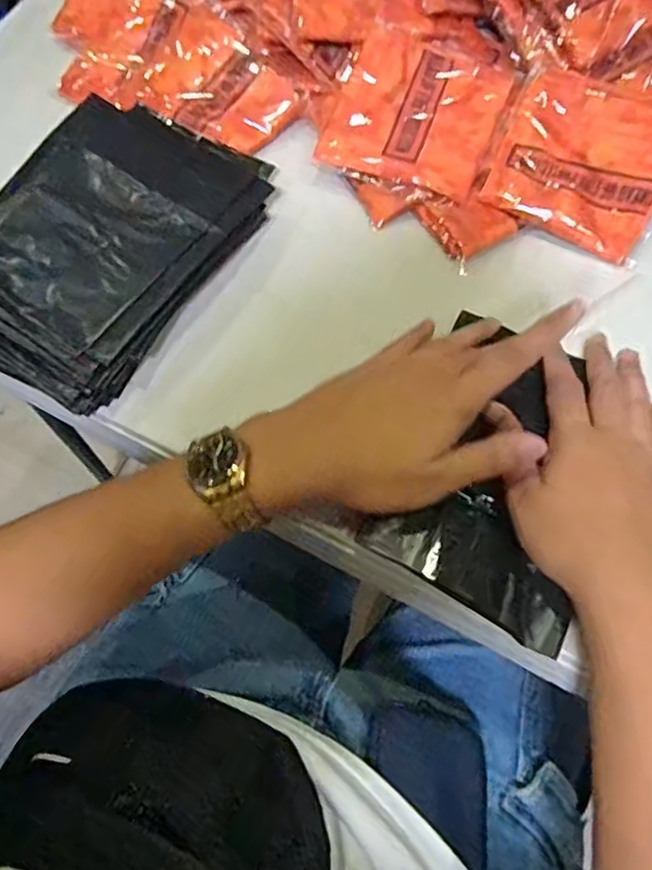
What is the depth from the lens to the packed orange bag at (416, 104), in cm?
51.4
